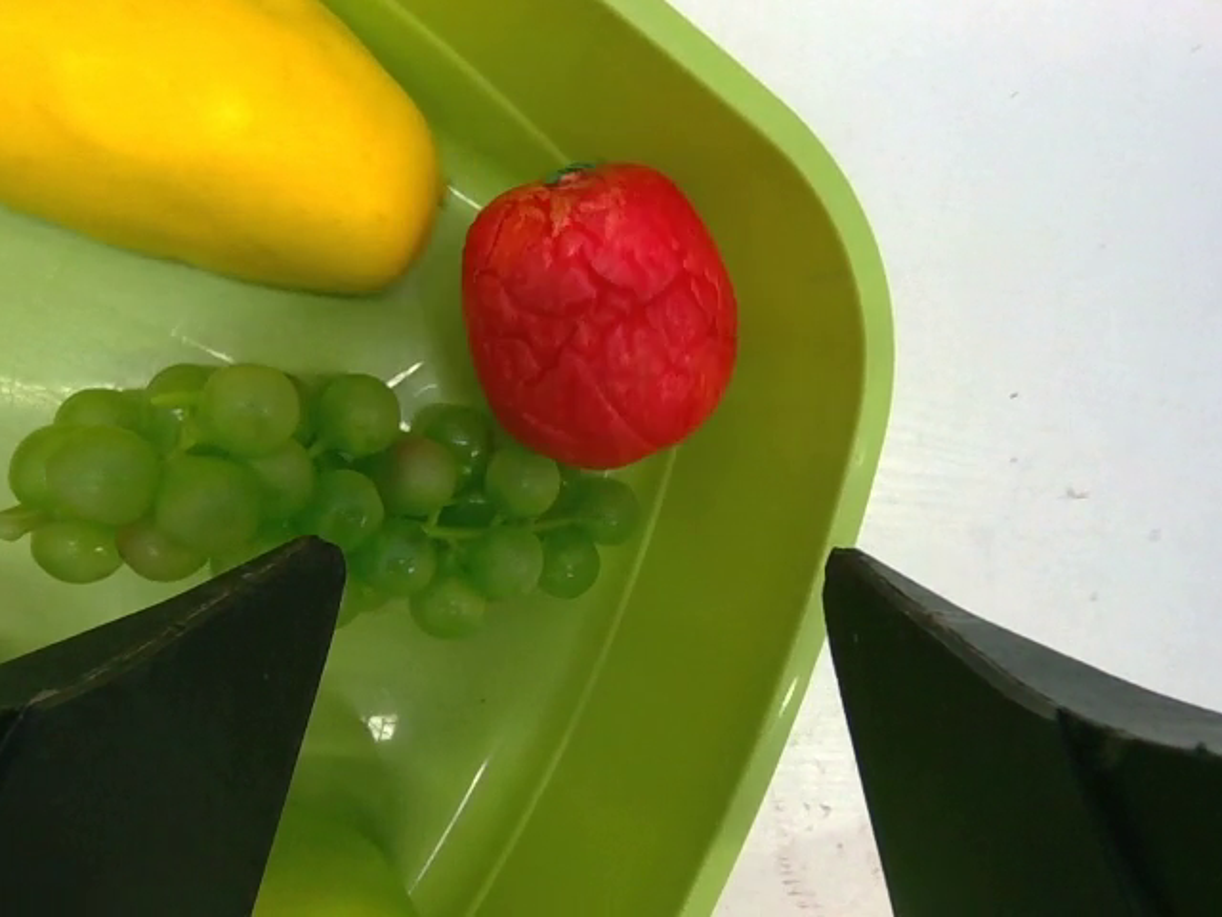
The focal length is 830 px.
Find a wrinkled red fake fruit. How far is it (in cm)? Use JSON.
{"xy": [598, 312], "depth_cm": 16.3}
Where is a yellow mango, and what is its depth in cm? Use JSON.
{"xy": [165, 125], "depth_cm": 14.7}
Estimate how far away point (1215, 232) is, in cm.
31.9
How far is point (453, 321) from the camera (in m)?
0.221
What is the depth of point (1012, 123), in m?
0.282
